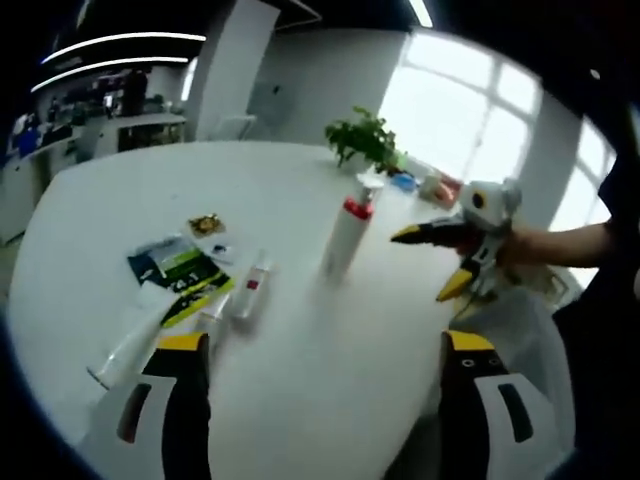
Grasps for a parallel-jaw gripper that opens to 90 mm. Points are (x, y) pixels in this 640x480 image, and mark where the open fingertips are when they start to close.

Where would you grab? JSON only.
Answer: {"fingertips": [[238, 283], [271, 293]]}

